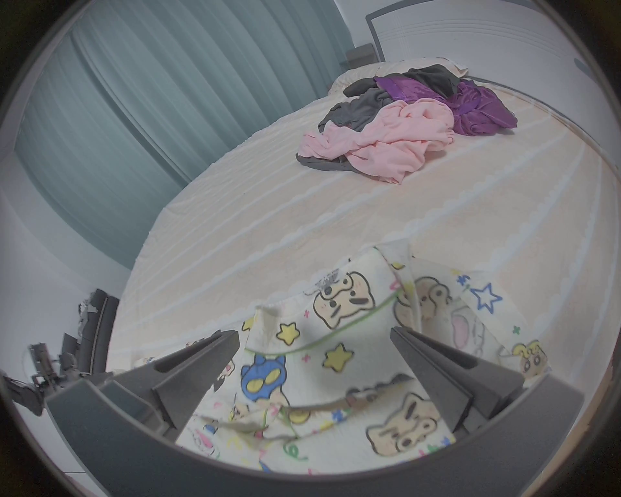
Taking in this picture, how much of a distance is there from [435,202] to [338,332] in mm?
179

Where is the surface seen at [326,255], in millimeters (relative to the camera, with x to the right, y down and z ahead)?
(18, 7, 192)

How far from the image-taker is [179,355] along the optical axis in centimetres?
5.0

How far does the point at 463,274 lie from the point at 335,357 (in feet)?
0.385

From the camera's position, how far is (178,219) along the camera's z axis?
593 mm

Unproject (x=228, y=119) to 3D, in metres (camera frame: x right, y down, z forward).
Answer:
(-0.597, -0.949, 0.964)

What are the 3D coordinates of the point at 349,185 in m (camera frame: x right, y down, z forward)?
(0.060, -0.096, 0.242)

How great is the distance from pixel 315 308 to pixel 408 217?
0.142 m

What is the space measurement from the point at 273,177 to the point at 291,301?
30.5 cm

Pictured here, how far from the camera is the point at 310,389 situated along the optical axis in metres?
0.096

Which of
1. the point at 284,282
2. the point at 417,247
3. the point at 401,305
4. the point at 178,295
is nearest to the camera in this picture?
the point at 401,305

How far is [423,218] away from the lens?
0.536ft

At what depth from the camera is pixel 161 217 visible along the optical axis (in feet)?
2.864

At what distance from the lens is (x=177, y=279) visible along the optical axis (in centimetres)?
31.9

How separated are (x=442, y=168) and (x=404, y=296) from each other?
0.686 ft

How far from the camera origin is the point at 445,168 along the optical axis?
7.28 inches

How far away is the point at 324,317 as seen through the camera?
13.2 centimetres

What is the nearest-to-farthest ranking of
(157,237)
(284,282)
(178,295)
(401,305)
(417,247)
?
(401,305)
(417,247)
(284,282)
(178,295)
(157,237)

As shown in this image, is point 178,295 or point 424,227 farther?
point 178,295

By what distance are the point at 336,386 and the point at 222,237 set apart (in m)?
0.320

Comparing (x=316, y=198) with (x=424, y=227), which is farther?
(x=316, y=198)

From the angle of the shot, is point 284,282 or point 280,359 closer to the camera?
point 280,359

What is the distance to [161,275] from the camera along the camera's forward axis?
0.382 meters
